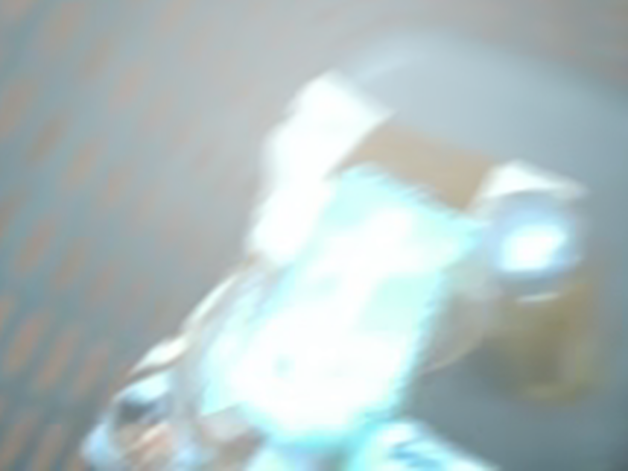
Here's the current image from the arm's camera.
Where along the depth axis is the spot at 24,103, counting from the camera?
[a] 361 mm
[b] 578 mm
[a] 361 mm
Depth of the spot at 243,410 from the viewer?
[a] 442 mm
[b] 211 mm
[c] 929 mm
[a] 442 mm
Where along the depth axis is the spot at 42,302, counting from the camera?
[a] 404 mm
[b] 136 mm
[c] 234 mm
[a] 404 mm
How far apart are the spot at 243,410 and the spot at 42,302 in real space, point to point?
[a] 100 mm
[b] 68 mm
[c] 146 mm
[a] 100 mm
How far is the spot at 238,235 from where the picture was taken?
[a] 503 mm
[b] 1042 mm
[a] 503 mm
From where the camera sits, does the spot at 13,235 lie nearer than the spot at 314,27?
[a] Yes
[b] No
[a] Yes
